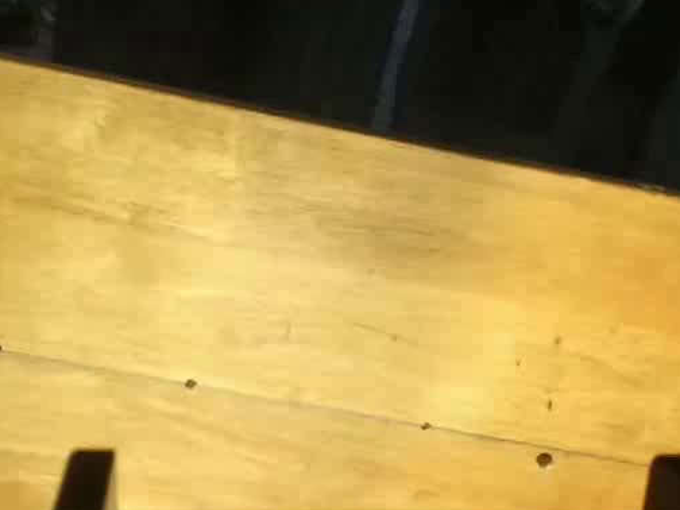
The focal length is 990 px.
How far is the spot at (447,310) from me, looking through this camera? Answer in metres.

0.515

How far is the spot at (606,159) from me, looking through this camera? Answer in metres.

1.341

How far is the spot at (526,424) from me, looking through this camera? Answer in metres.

0.542

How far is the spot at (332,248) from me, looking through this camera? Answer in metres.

0.497

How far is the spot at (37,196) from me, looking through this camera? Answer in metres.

0.469

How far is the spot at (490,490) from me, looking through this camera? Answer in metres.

0.554

